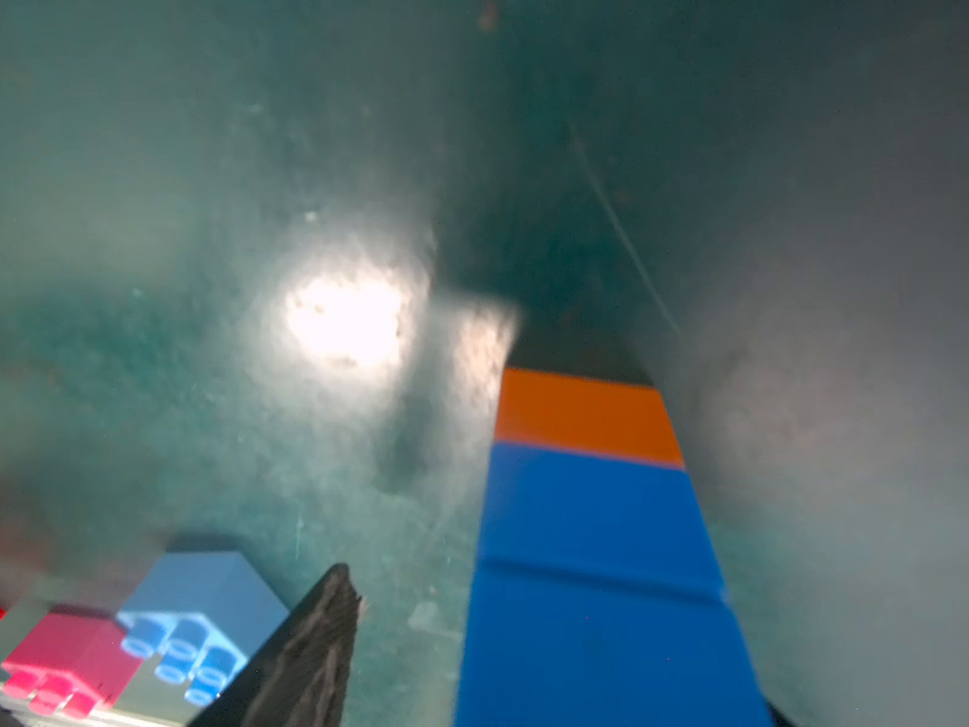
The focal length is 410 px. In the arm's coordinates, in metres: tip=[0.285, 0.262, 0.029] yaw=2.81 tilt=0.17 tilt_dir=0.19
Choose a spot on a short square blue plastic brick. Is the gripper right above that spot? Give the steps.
Short square blue plastic brick: at (202, 612)
Where the gripper would land: (487, 516)
Error right in the picture ≈ -0.083 m
Error up in the picture ≈ -0.032 m
Picture right, in the arm's axes = (cos(yaw), sin(yaw)) = (cos(2.81), sin(2.81)) = (-0.946, 0.326)
Picture up, in the arm's axes = (-sin(yaw), cos(yaw)) = (-0.326, -0.946)
Move = error right · picture right + error up · picture up = -0.083 · (-0.946, 0.326) + (-0.032) · (-0.326, -0.946) = (0.089, 0.003) m
New position = tip + move = (0.285, 0.262) + (0.089, 0.003) = (0.374, 0.265) m
Length of the move = √(0.089² + 0.003²) = 0.089 m
Lined up (within 0.02 m)? 0.089 ≥ 0.02, so no
